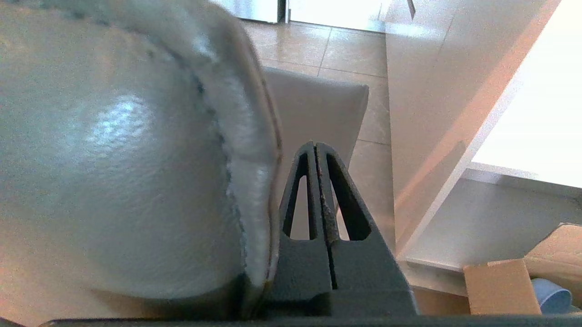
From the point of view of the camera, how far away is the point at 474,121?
484 millimetres

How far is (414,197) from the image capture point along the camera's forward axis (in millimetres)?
733

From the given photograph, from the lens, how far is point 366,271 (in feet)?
0.228

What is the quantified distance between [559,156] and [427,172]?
0.769ft

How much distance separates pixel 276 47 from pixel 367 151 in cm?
103.0

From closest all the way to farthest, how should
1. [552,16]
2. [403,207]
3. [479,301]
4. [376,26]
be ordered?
[552,16] < [479,301] < [403,207] < [376,26]

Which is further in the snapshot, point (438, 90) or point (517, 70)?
point (438, 90)

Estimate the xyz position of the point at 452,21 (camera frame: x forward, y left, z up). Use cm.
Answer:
(70.8, -38.7, 34.9)

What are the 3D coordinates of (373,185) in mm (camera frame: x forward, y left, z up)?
(1089, -297, -78)

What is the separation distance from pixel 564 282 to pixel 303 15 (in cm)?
205.0

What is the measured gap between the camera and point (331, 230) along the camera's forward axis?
0.268 ft

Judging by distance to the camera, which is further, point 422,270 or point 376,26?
point 376,26

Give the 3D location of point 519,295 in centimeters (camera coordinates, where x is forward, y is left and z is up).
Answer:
(59.1, -46.0, -26.9)

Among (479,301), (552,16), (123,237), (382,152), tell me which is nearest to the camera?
(123,237)

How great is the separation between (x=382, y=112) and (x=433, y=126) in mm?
717

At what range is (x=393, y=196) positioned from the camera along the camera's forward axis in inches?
39.08

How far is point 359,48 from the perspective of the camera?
189.6cm

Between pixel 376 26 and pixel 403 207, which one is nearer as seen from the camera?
pixel 403 207

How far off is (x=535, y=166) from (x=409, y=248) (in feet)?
1.075

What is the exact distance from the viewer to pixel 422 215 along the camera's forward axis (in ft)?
2.126

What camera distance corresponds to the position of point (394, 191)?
0.987 meters

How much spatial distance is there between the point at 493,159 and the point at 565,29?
22.6 centimetres

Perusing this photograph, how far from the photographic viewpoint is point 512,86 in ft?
1.295
